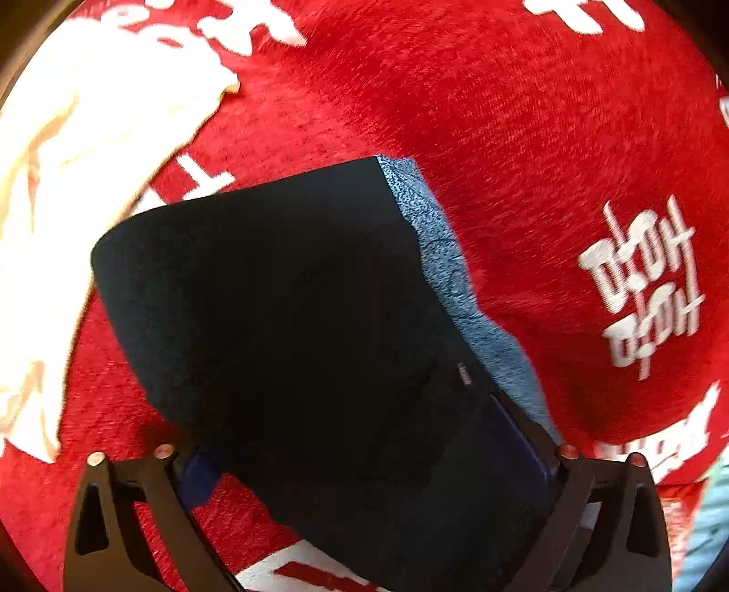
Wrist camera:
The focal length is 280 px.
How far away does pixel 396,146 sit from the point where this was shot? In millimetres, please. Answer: 189 mm
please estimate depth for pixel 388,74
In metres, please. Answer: 0.15 m
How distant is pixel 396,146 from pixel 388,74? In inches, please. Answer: 2 in
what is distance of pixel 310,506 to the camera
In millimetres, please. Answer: 98 mm
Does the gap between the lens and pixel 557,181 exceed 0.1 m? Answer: yes
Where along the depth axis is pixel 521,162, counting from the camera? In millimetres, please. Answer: 153 mm
